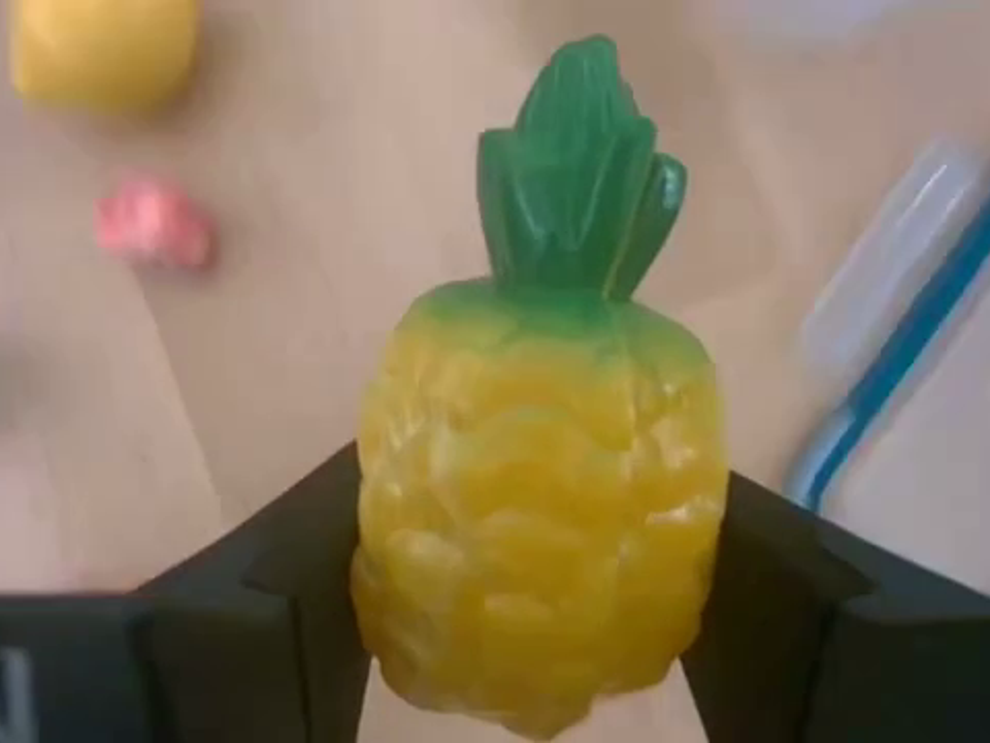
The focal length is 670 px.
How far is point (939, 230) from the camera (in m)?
0.198
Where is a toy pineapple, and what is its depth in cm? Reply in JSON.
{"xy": [539, 496], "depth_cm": 6.7}
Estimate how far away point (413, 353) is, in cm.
7.8
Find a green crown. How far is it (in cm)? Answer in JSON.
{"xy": [576, 168], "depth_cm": 8.1}
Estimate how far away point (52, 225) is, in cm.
21.2
